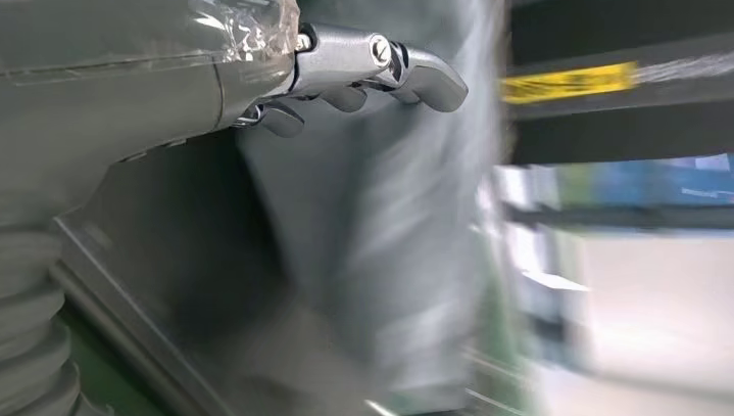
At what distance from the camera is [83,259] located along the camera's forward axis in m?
0.20

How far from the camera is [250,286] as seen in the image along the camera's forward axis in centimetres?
28.3

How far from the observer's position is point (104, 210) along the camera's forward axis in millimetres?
205

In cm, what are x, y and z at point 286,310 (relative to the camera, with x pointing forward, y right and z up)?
(31.1, -5.8, -7.3)

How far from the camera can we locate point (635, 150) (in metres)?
0.38

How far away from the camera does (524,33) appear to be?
359 mm

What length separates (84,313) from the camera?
200 millimetres

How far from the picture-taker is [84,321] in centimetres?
20.0

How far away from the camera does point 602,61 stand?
1.137ft

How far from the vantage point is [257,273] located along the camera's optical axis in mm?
287
